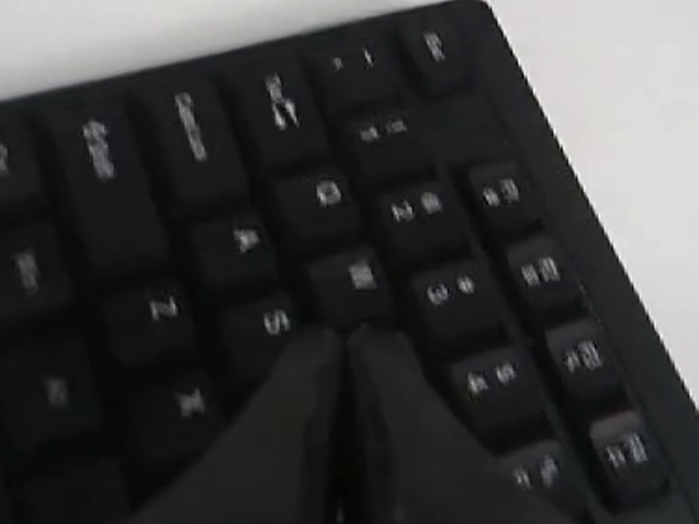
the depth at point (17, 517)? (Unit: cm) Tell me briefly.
The distance from the camera to point (17, 517) is 15.6 centimeters.
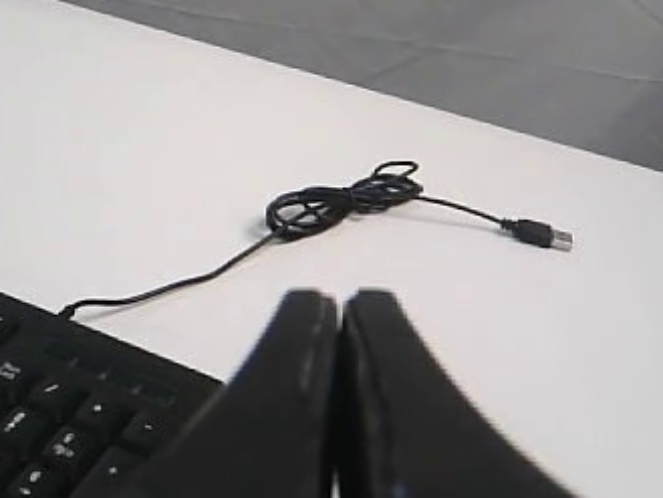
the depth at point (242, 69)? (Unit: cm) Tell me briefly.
The distance from the camera to point (242, 69) is 67.9 centimeters.
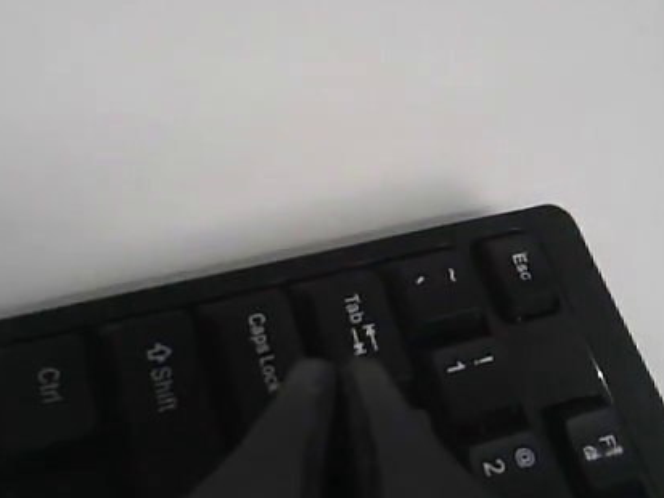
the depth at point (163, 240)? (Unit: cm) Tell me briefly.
The distance from the camera to point (163, 240) is 16.9 centimeters.
